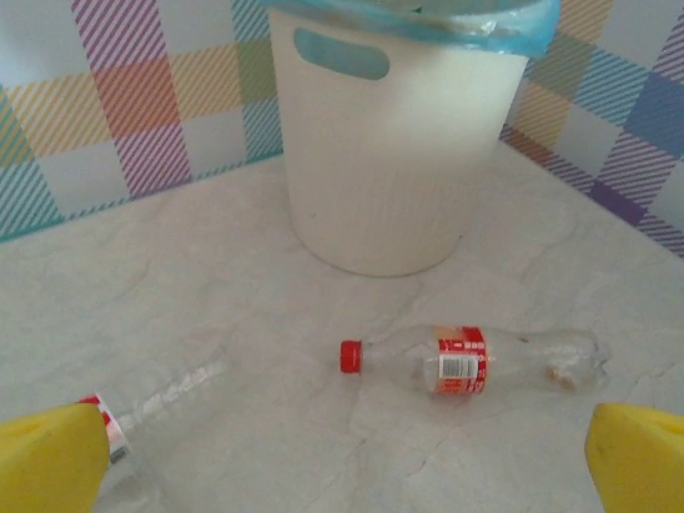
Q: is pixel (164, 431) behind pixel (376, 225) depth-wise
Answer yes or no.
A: No.
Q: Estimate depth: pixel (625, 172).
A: 71.4 centimetres.
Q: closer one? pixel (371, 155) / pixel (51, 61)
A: Pixel (371, 155).
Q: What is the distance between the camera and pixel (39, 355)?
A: 47.4 centimetres.
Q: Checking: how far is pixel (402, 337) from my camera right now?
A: 45.2 centimetres.
